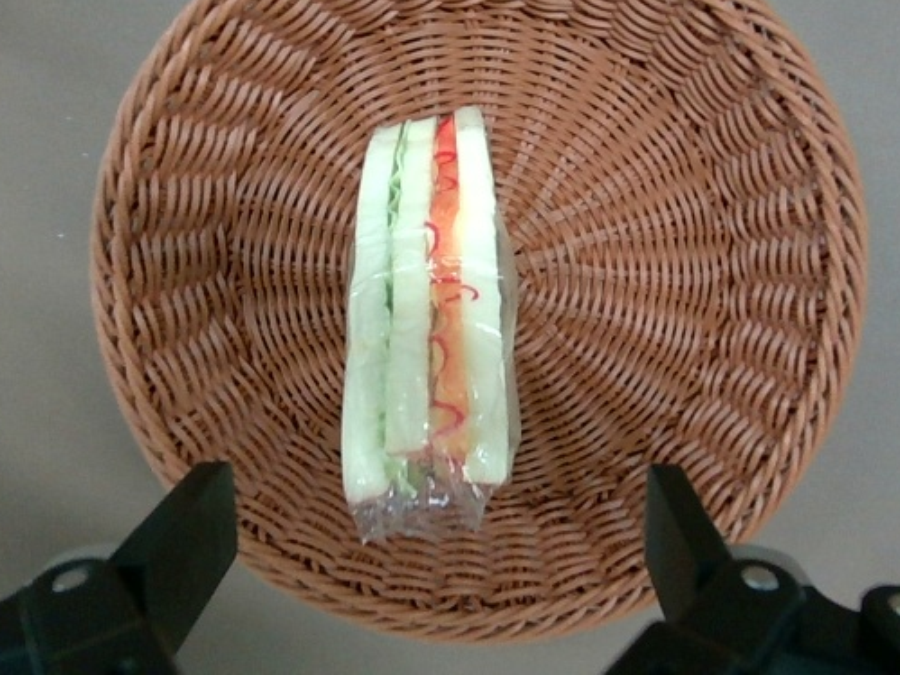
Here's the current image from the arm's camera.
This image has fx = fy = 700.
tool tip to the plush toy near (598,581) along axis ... no plush toy visible
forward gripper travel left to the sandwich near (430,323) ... 5.8 cm
